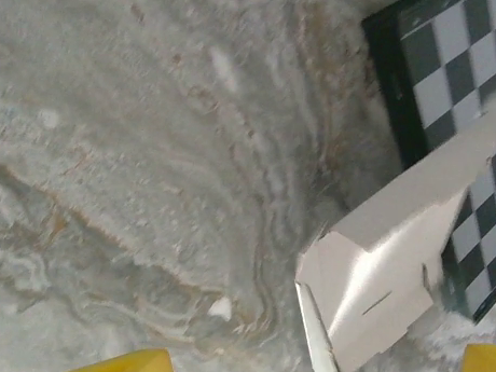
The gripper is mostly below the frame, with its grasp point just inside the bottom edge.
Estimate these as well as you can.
Question: For alignment with the black-and-white chessboard near x=476, y=101, what lateral step should the arm take? Answer in a sentence.
Answer: Seen from the wrist camera, the black-and-white chessboard near x=476, y=101 is offset from the fingertips by 156 millimeters to the right.

Question: How far is the black-and-white chessboard near x=476, y=101 in front of your fingers, counting only the gripper's forward direction? Answer in a sentence.
Answer: In the pointing direction, the distance still to close between the jaws and the black-and-white chessboard near x=476, y=101 is 343 millimeters.

